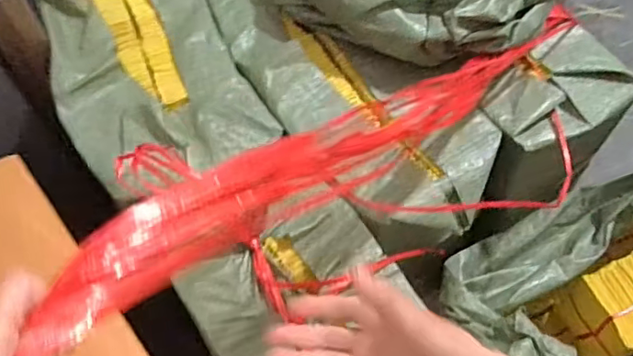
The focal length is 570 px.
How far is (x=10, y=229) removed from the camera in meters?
0.749

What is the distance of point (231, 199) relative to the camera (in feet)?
1.146

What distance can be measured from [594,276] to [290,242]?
48.0cm

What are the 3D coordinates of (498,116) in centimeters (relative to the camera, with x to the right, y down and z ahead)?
(26.4, -9.0, 80.4)

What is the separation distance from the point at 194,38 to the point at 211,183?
613 mm

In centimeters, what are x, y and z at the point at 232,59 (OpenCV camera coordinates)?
(-12.8, -18.5, 87.8)

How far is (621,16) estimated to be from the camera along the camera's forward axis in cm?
193.2

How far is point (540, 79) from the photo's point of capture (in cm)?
83.0

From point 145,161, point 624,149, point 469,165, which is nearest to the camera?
point 145,161

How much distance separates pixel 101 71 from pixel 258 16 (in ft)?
0.822

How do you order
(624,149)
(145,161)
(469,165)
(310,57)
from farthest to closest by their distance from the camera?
(624,149)
(310,57)
(469,165)
(145,161)

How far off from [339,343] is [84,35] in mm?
672

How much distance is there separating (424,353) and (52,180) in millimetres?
779

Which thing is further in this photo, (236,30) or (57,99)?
(236,30)

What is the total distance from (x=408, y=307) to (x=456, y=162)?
17.34 inches

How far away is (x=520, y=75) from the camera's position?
2.773 ft

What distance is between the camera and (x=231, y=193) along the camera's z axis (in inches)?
13.77

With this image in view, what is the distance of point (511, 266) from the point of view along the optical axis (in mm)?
888

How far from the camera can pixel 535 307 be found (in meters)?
0.991

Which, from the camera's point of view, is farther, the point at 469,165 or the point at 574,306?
the point at 574,306

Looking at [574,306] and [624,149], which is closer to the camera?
[574,306]

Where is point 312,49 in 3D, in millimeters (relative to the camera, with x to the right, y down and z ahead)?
(-4, -203, 881)

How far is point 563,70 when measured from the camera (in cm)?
83.6
